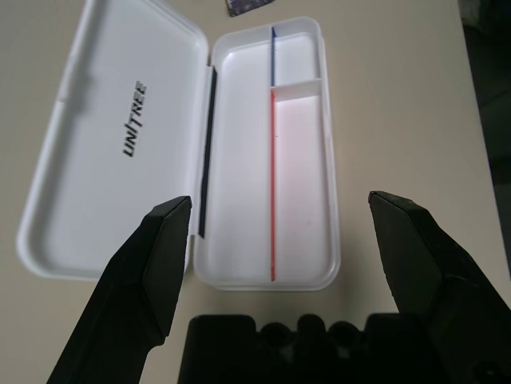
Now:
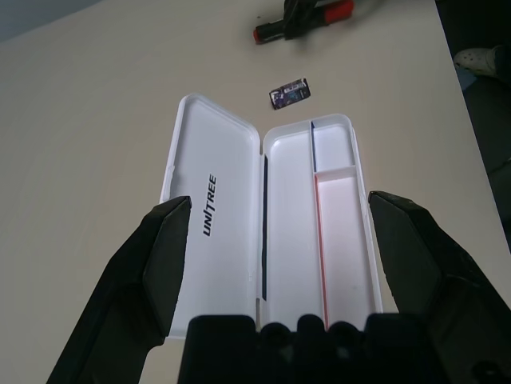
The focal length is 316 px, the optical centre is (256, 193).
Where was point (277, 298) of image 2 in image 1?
[219, 235]
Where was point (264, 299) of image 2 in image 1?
[202, 236]
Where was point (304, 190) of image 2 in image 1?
[258, 110]
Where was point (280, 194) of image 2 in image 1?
[230, 115]
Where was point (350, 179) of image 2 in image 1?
[314, 98]
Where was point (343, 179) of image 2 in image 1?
[306, 98]
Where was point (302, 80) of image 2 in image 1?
out of view
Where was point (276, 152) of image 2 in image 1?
[229, 66]
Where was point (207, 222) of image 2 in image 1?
[130, 139]
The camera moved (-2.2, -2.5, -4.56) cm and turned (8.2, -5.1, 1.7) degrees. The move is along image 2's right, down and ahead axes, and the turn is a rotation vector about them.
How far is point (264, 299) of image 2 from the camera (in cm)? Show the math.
In image 1: (202, 236)
Lens distortion: small
With the camera's turn undone = (202, 236) rotated by (-8.2, 5.1, -1.7) degrees = (231, 284)
Parallax in x = 231 − 264 = -33 px
Pixels from centre = 231 − 256 = -25 px
Depth = (focal length × move right − pixels from centre × move ahead) ÷ parallax = (316 × (-2.2) − (-25) × (-4.56)) ÷ (-33) = (-695.2 − 114) ÷ (-33) = -809.2 ÷ (-33) = 24.5 cm
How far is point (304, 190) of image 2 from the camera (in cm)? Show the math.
In image 1: (258, 110)
Lens distortion: small
With the camera's turn undone = (258, 110) rotated by (-8.2, 5.1, -1.7) degrees = (284, 156)
Parallax in y = 156 − 190 = -34 px
Pixels from centre = 156 − 193 = -37 px
Depth = (focal length × move down − pixels from centre × move ahead) ÷ parallax = (316 × (-2.5) − (-37) × (-4.56)) ÷ (-34) = (-790 − 168.72) ÷ (-34) = -958.72 ÷ (-34) = 28.2 cm
